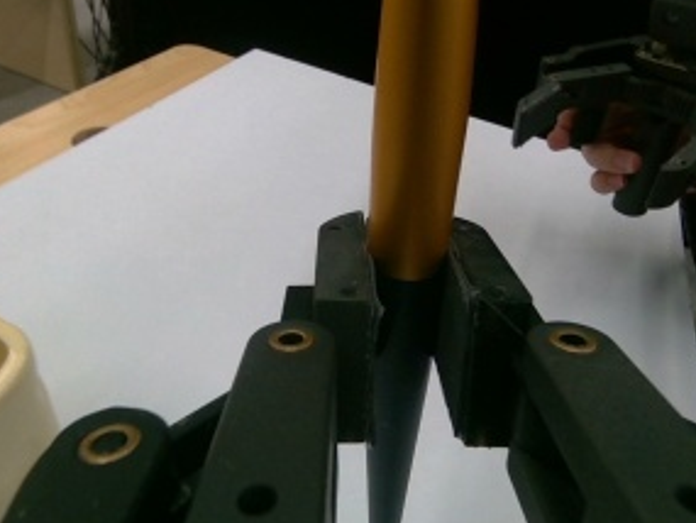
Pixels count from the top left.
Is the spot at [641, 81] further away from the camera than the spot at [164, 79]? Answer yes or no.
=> No.
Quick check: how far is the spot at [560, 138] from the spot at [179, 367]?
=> About 26.8cm apart.
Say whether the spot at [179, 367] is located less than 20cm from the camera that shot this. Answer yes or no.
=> No.
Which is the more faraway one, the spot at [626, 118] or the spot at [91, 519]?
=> The spot at [626, 118] is the more distant one.
